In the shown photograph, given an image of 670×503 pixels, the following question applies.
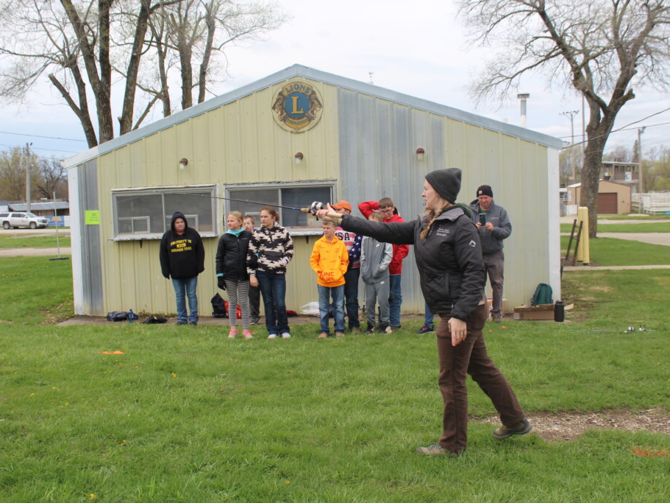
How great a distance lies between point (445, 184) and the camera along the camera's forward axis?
12.4 feet

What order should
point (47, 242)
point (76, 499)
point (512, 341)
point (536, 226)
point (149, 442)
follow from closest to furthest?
point (76, 499)
point (149, 442)
point (512, 341)
point (536, 226)
point (47, 242)

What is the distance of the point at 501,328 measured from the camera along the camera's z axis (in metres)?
7.85

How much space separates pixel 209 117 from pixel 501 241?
507 cm

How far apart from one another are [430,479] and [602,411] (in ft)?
6.49

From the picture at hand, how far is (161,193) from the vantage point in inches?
399

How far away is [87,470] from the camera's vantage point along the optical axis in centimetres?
357

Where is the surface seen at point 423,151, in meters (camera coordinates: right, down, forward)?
(1.40, -1.57, 9.55)

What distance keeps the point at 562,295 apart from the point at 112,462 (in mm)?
8918

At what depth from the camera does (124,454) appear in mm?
3837

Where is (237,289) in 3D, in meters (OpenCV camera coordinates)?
(-1.30, 0.50, 8.11)

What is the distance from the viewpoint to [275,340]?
755cm

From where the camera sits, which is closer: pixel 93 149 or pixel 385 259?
pixel 385 259

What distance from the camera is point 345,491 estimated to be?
129 inches

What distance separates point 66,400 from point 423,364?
3249 millimetres

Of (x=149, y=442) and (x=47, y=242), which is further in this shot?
(x=47, y=242)

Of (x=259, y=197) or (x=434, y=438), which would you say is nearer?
(x=434, y=438)

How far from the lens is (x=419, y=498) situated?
3.24 m

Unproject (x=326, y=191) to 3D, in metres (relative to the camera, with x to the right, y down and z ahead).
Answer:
(-0.14, -0.97, 9.82)

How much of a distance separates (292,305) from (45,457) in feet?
20.7

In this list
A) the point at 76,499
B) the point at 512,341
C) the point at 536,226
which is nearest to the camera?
the point at 76,499

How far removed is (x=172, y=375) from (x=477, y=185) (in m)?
5.78

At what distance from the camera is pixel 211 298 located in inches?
396
